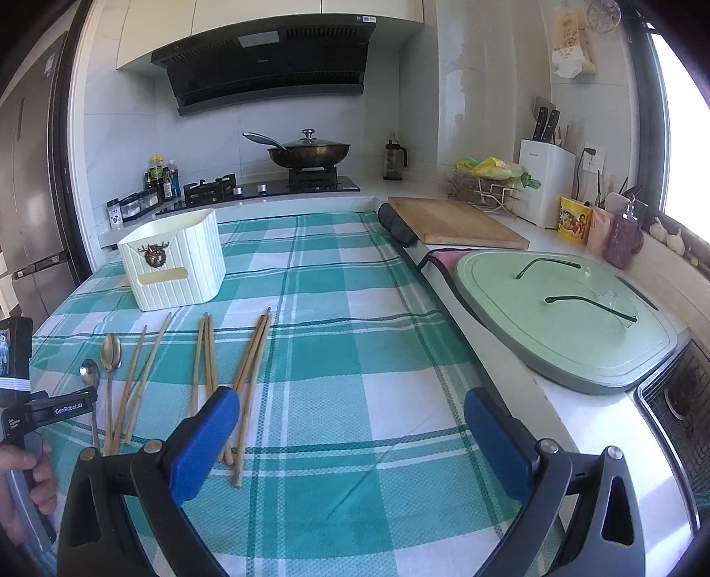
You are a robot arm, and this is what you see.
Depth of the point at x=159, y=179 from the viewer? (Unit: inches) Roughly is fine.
~38 inches
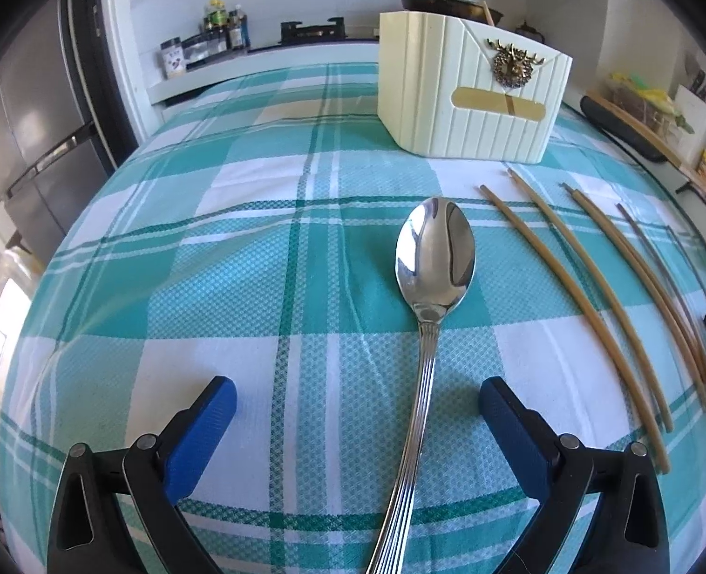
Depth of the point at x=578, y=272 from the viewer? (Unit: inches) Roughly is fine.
~6 inches
